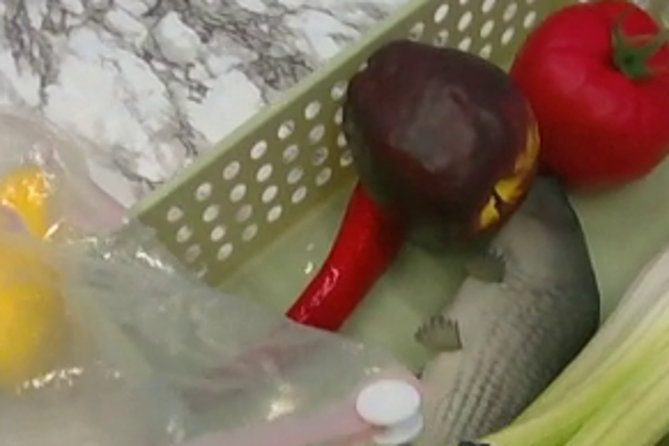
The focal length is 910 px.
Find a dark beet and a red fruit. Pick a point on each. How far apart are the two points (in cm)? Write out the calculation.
Dark beet: at (442, 134), depth ≈ 34.3 cm
Red fruit: at (605, 93), depth ≈ 36.6 cm
Difference across the image ≈ 7.6 cm
Depth difference = 36.6 - 34.3 = 2.3 cm
Distance = sqrt(difference across the image^2 + depth difference^2) = sqrt(7.6^2 + 2.3^2) = 7.9 cm
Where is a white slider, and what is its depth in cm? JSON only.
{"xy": [391, 403], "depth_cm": 22.3}
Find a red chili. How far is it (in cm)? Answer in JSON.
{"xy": [352, 258], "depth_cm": 39.9}
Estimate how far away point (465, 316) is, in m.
0.371
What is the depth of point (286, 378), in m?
0.243
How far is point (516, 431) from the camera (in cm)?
31.0
